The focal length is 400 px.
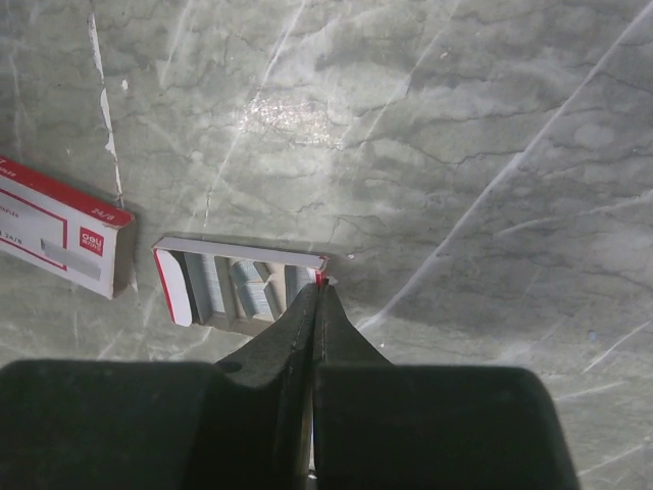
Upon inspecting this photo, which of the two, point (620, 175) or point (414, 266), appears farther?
point (414, 266)

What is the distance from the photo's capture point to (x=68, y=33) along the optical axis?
0.125m

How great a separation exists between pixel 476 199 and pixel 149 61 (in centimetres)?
11.2

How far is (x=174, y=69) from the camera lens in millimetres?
125

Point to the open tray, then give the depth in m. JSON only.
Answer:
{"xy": [171, 286], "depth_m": 0.159}

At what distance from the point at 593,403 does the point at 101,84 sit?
220 mm

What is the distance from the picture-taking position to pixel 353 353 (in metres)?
0.083

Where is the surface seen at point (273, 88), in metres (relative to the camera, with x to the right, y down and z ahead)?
(-0.018, -0.047, 0.122)

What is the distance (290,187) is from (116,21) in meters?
0.072

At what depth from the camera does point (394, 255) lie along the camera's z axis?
0.472ft

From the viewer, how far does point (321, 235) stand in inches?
5.73

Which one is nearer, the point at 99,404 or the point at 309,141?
the point at 99,404

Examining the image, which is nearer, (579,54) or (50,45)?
(579,54)

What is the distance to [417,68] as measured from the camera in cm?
11.2

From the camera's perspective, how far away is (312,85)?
119 mm

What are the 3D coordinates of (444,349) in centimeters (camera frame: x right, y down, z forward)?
(4.5, 4.3, 16.2)

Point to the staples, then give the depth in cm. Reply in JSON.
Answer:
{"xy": [240, 287], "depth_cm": 15.9}

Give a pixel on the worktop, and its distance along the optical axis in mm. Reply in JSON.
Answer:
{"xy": [459, 123], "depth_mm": 117}

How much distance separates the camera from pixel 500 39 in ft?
0.341

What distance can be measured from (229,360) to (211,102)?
0.282 feet
